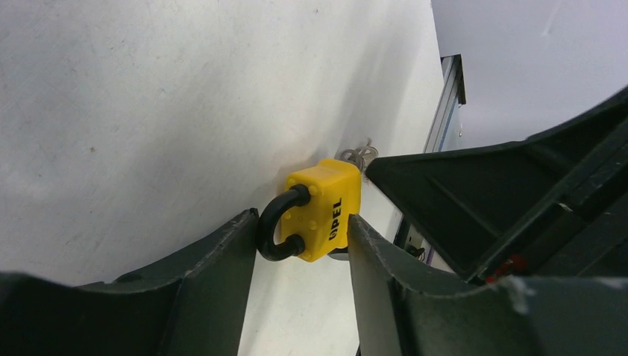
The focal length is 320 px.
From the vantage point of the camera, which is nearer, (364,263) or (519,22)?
(364,263)

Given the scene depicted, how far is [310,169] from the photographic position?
0.16 meters

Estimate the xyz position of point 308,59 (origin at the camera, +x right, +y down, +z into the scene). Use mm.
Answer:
(-3, -61, 168)

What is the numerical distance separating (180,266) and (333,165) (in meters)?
0.10

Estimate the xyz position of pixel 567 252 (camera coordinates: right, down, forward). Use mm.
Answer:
(98, 29, 124)

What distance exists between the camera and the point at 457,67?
17.72 inches

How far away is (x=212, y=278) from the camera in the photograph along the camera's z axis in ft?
0.28

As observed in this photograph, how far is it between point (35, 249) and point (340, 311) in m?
0.21

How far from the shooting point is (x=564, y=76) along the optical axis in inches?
15.79

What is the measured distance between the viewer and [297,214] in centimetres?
15.5

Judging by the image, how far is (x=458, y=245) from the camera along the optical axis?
0.16m

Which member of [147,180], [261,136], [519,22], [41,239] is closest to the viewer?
[41,239]

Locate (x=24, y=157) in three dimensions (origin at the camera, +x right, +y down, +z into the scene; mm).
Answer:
(-72, -5, 78)

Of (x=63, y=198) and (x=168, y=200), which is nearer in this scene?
(x=63, y=198)

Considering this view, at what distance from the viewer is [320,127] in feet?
0.61

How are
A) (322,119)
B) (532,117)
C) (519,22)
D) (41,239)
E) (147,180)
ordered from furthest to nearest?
(532,117), (519,22), (322,119), (147,180), (41,239)

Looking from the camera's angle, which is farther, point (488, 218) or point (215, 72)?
point (488, 218)

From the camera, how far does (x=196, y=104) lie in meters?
0.12

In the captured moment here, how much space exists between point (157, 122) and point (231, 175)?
0.04 meters

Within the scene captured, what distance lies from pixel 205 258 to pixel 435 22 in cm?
41.6

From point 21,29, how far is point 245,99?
7.3 cm

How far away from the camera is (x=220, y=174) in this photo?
0.428 ft

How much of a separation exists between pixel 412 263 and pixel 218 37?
0.339ft
